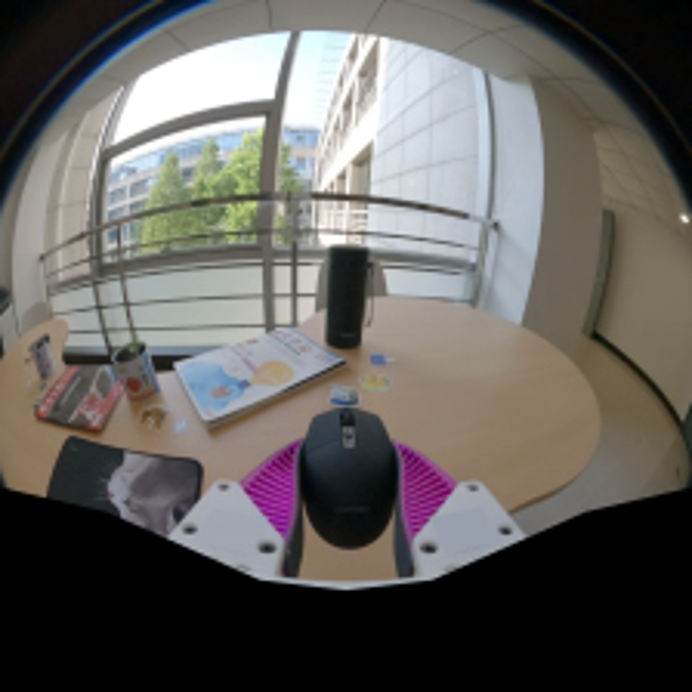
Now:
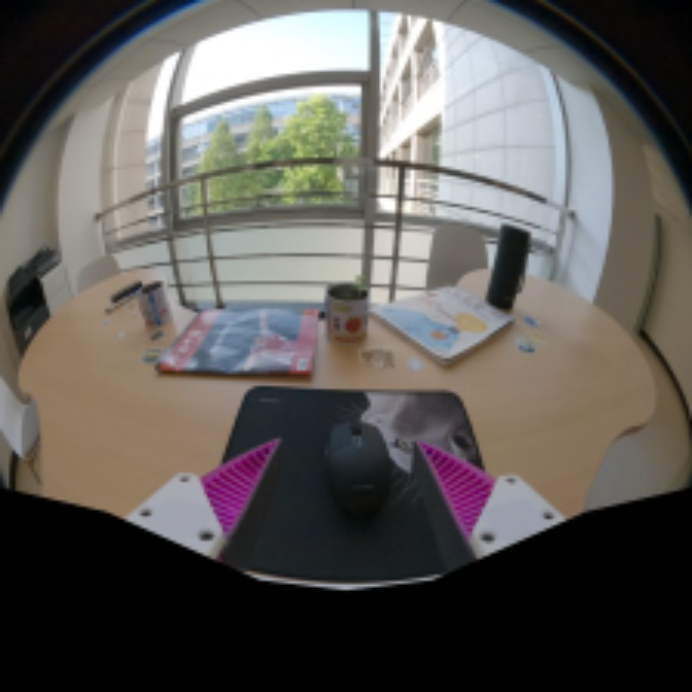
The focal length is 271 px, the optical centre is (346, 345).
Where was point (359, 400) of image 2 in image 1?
[118, 457]
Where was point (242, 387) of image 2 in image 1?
[64, 436]
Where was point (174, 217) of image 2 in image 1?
[99, 262]
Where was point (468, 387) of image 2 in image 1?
[220, 455]
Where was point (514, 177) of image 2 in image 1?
[435, 196]
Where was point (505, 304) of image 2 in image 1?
[345, 343]
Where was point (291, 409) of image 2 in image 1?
[81, 457]
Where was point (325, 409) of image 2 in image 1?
[97, 461]
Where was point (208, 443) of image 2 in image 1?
[46, 472]
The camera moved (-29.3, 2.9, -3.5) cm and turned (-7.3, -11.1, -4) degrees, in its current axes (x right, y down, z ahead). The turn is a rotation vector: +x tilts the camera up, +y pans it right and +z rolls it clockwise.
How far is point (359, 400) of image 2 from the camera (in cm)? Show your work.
Same point in image 1: (118, 457)
Lens distortion: too large to triangulate
Estimated depth: about 35.5 cm
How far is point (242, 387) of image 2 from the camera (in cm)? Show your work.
Same point in image 1: (64, 436)
Lens distortion: too large to triangulate
Estimated depth: about 36.9 cm
